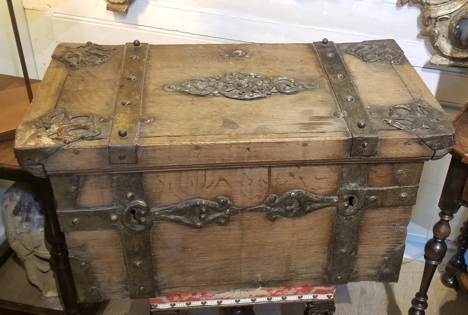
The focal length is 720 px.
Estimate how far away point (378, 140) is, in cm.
121.9
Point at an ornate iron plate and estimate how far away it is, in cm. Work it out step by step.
Location: (241, 86)
Edge pixels: (165, 87), (316, 84)
Size in the image = √((316 − 165)² + (87 − 84)²) = 151 px
True size ≈ 28.4 cm
Distance = focal length × true size / size in the image = 720 × 28.4 / 151 = 135.4 cm
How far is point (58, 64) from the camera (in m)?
1.408
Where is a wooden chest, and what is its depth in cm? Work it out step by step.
Location: (231, 163)
Edge pixels: (25, 167), (447, 151)
Size in the image = √((447 − 25)² + (167 − 151)²) = 422 px
True size ≈ 75.2 cm
Distance = focal length × true size / size in the image = 720 × 75.2 / 422 = 128.3 cm
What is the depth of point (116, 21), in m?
1.712
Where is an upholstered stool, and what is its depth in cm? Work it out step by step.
Location: (250, 298)
Edge pixels: (150, 303), (333, 297)
Size in the image = √((333 − 150)² + (303 − 297)²) = 183 px
True size ≈ 35.4 cm
Distance = focal length × true size / size in the image = 720 × 35.4 / 183 = 139.3 cm
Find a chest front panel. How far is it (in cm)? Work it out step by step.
Location: (245, 235)
Edge pixels: (66, 235), (408, 218)
Size in the image = √((408 − 66)² + (235 − 218)²) = 342 px
True size ≈ 61.3 cm
Distance = focal length × true size / size in the image = 720 × 61.3 / 342 = 129.1 cm
